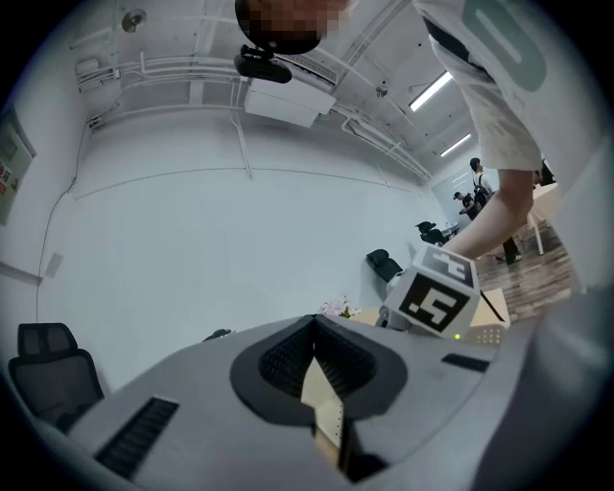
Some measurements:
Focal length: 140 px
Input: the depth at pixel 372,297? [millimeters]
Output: 1337 mm, roughly.
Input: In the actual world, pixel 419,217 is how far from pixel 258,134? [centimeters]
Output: approx 345.7 cm
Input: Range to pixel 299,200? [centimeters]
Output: Approximately 130.4 cm.
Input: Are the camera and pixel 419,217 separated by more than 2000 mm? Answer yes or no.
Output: Yes
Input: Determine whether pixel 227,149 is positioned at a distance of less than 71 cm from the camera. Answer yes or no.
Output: No
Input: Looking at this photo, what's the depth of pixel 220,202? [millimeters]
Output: Roughly 954 mm from the viewpoint.
